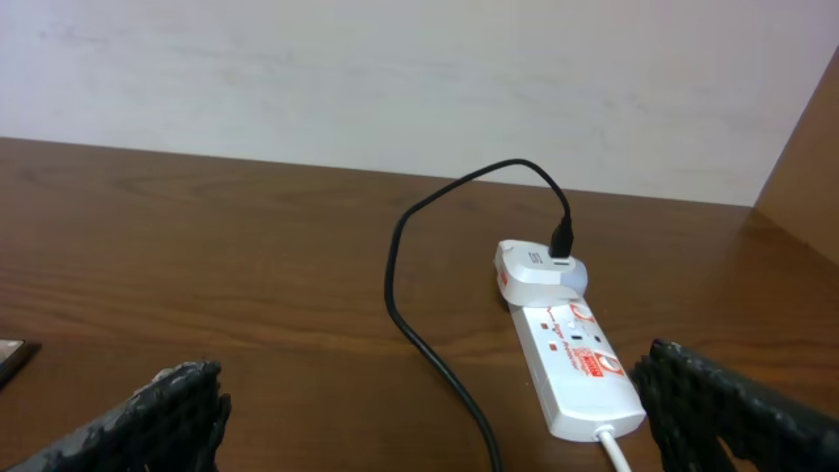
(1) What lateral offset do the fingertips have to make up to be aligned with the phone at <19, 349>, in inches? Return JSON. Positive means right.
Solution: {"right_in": -10.4}
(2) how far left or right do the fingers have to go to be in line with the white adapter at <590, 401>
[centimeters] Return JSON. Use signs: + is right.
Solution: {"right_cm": 11.1}
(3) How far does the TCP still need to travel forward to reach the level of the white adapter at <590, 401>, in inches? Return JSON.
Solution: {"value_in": 5.1}
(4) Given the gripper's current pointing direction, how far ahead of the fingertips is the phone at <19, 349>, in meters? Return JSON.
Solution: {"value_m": 0.148}
